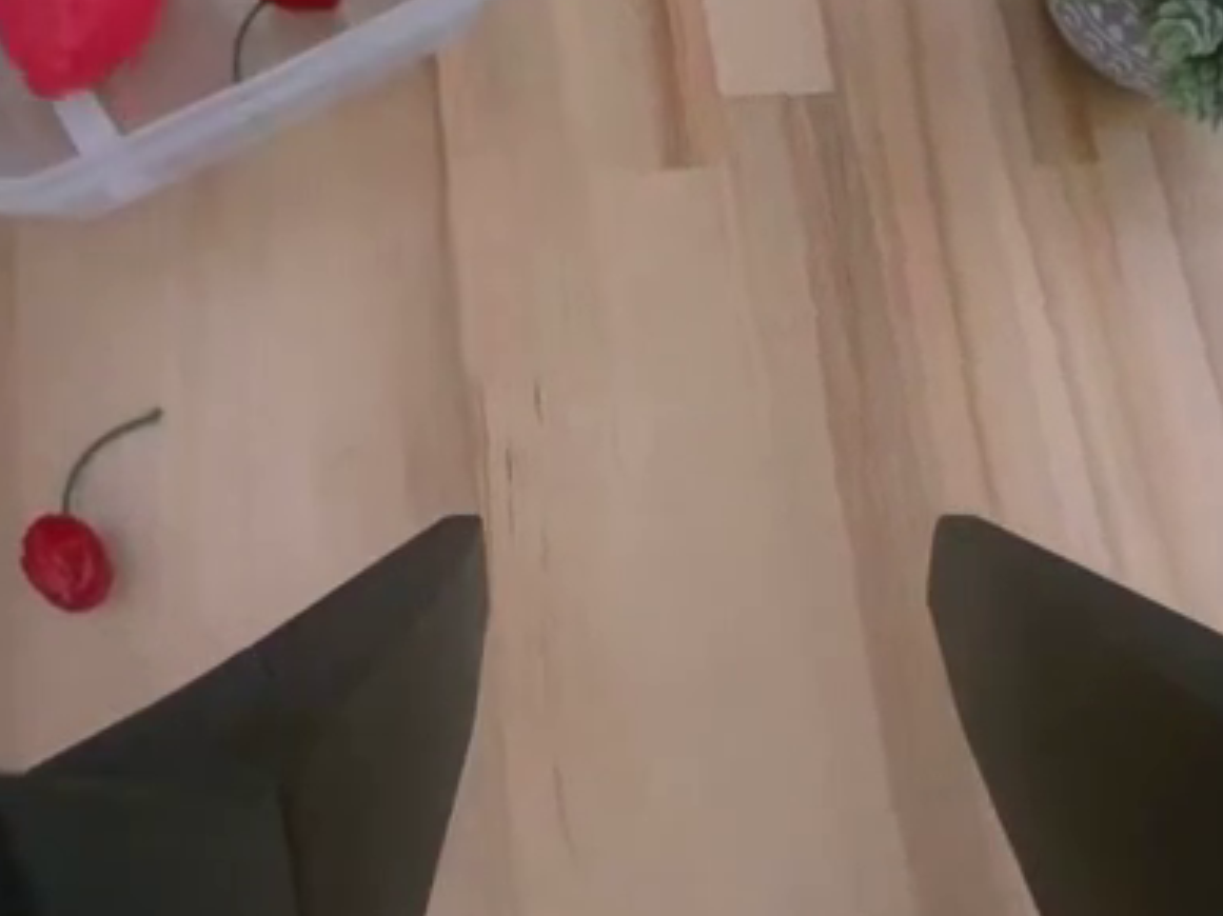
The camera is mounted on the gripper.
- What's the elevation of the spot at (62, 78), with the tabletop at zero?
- 3.6 centimetres
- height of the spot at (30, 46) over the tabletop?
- 4.4 centimetres
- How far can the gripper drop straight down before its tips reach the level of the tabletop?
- 19.9 centimetres
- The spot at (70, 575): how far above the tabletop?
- 2.1 centimetres
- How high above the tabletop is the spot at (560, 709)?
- 0.0 centimetres
